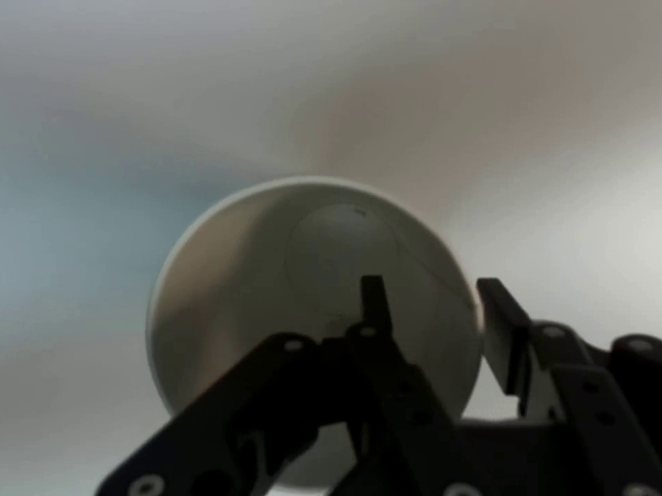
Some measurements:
* **pixel of the cup:** (339, 251)
* **depth to point (512, 109):** 0.244 m
